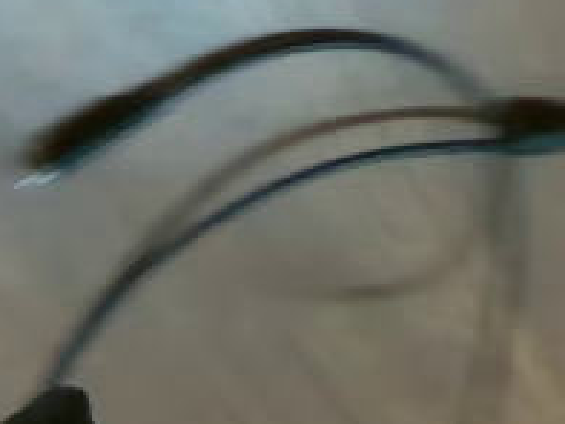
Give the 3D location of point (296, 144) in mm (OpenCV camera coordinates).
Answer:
(5, -21, 284)

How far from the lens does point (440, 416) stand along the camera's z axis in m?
0.37

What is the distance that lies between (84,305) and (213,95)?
0.07 meters

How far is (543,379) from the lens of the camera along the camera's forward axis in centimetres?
38.2

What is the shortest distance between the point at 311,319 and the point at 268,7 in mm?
113

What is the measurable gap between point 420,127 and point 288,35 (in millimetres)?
58

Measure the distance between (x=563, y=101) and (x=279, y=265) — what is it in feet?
0.37

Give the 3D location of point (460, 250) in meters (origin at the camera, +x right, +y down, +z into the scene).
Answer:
(0.064, 0.013, 0.329)

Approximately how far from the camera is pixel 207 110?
26.8cm

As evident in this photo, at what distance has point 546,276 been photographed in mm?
352

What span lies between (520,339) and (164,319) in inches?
5.73

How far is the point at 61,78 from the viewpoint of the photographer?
24.9cm

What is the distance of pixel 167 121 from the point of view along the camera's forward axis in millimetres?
265

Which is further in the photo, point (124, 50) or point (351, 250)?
point (351, 250)

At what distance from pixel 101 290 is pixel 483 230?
0.434 ft

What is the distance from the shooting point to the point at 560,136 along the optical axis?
1.050 feet

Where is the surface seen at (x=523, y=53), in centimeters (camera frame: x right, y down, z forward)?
(7.9, -5.2, 29.6)

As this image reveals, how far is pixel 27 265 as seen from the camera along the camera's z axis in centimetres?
27.3

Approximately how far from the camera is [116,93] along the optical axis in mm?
255
